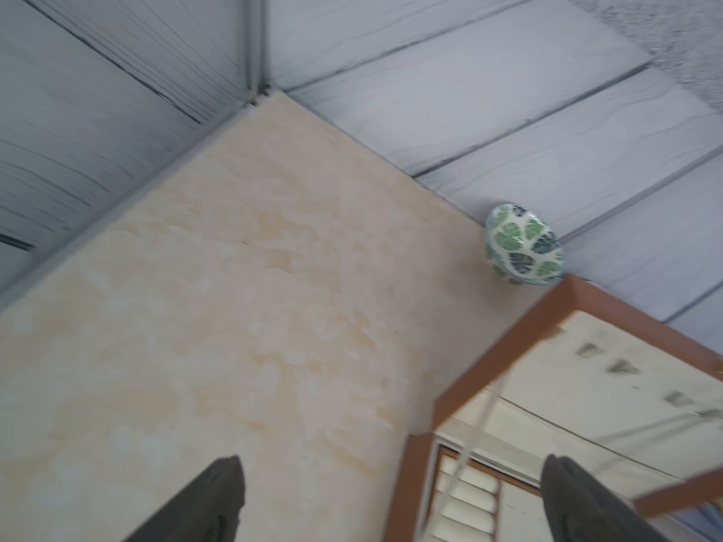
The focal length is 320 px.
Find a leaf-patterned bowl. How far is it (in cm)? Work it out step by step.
Pixel: (524, 254)
Opposite edges: (524, 208), (524, 282)
Size in the image = 282 − 208 = 74 px
True size ≈ 10.0 cm
Depth = focal length × true size / size in the image = 320 × 10.0 / 74 = 43.2 cm
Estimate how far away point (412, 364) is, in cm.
37.0
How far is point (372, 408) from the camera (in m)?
0.33
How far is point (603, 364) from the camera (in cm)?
19.4
